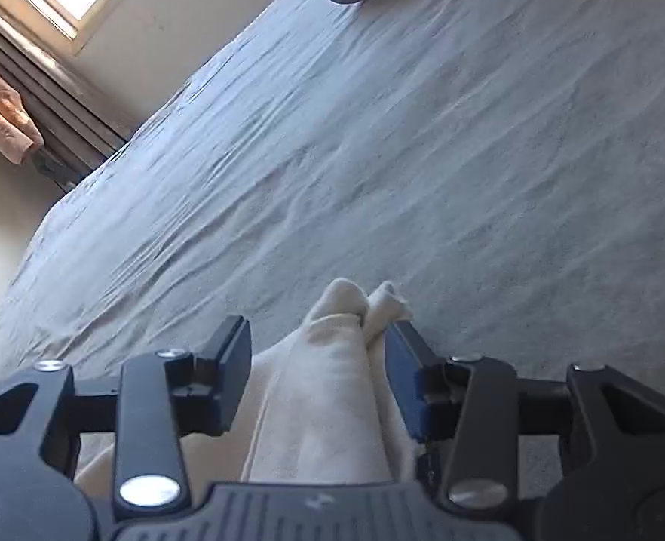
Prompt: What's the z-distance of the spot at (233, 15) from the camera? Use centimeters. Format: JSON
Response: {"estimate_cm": 229.0}

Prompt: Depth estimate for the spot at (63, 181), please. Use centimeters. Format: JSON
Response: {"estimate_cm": 254.5}

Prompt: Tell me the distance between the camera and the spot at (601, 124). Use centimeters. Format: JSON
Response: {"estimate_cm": 22.9}

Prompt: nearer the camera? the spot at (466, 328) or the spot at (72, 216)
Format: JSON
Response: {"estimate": "spot at (466, 328)"}

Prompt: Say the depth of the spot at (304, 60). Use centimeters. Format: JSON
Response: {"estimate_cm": 69.6}

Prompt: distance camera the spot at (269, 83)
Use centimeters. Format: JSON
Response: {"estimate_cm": 75.0}

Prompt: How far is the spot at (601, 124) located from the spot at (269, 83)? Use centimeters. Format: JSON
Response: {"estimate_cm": 59.6}

